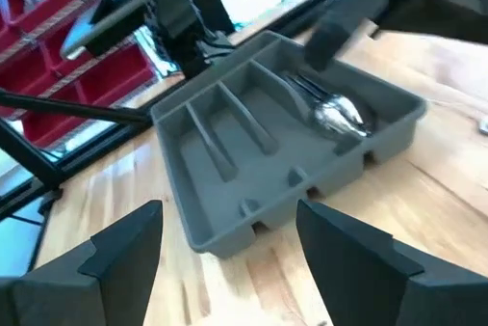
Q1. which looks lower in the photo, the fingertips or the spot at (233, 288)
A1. the spot at (233, 288)

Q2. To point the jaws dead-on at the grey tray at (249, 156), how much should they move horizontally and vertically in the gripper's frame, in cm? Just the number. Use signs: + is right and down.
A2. [4.6, 7.7]

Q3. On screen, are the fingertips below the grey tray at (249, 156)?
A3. yes

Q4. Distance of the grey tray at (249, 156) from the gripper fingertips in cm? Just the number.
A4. 29.1

